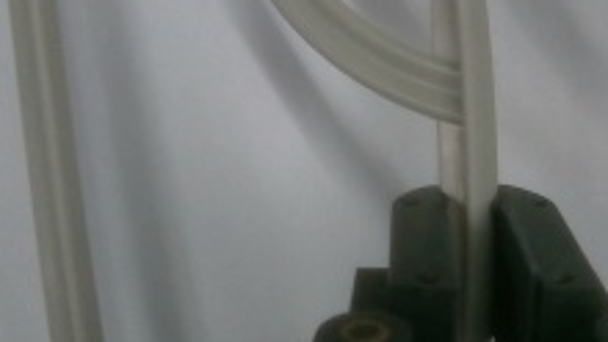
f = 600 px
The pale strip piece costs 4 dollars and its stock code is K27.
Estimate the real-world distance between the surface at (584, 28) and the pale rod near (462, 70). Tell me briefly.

It's about 2.6 inches.

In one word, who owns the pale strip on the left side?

Unknown

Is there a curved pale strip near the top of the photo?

Yes, a pale strip curves across near the top.

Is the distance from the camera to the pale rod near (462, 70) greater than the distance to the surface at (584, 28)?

no

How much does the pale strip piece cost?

4 dollars

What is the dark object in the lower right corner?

It looks like the dark jaws of a gripper.

